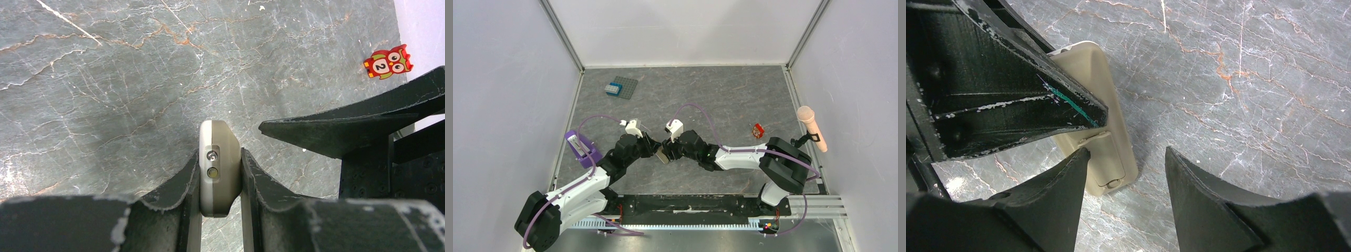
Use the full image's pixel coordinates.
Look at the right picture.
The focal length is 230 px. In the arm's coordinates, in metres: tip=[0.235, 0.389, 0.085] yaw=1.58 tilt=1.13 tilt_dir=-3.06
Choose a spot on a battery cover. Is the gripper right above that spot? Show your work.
Battery cover: pixel (1108, 163)
Going straight down, the gripper lands at: (1131, 157)
Gap right in the picture ≈ -0.015 m
Gap up in the picture ≈ -0.005 m
Picture right, in the arm's axes = (cos(yaw), sin(yaw)) = (cos(1.58), sin(1.58)) = (-0.009, 1.000)
Picture up, in the arm's axes = (-sin(yaw), cos(yaw)) = (-1.000, -0.009)
Move = gap right × picture right + gap up × picture up = -0.015 × (-0.009, 1.000) + (-0.005) × (-1.000, -0.009) = (0.005, -0.015) m
Goal = tip + move = (0.235, 0.389) + (0.005, -0.015) = (0.240, 0.374) m
Length of the move = √(0.005² + (-0.015)²) = 0.016 m
Lined up (within 0.02 m)? 0.016 < 0.02, so yes
